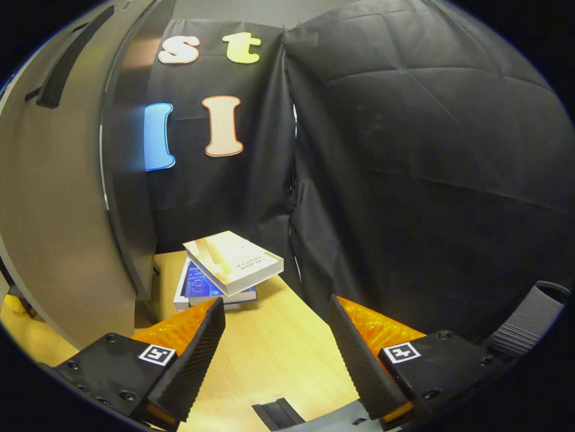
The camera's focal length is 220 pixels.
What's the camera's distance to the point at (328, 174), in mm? I'd estimate 765 millimetres.
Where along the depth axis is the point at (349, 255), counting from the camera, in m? Roughly 0.774 metres.
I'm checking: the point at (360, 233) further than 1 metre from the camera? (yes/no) no
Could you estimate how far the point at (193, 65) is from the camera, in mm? About 575 millimetres.
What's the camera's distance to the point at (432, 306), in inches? About 18.8 inches.
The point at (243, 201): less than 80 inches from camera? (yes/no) yes
